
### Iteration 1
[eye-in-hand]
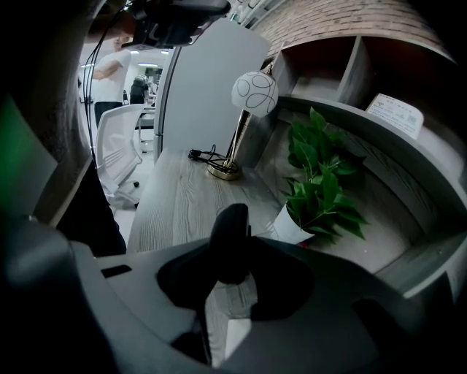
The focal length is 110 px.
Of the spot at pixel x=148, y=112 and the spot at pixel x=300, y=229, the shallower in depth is the spot at pixel x=300, y=229.
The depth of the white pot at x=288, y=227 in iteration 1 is 23 centimeters.

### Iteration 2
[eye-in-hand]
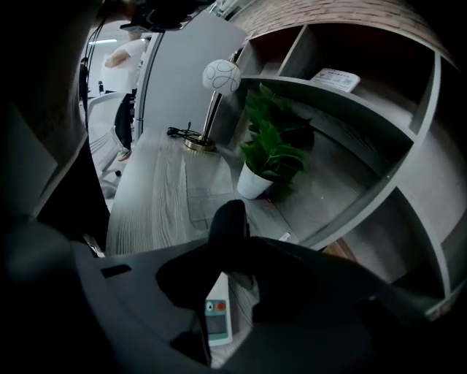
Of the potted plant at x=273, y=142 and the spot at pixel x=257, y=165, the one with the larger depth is the spot at pixel x=257, y=165.
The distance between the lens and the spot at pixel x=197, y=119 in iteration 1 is 63 centimeters.
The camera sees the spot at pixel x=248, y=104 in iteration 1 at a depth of 25 centimeters.
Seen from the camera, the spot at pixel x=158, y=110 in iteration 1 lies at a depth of 51 centimeters.
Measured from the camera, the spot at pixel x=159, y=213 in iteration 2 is 20 centimeters away.
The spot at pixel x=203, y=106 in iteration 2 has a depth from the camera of 70 centimeters.
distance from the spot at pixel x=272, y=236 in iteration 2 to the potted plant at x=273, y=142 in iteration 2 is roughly 24 centimeters
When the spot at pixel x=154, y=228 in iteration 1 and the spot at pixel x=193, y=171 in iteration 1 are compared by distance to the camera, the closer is the spot at pixel x=154, y=228 in iteration 1.
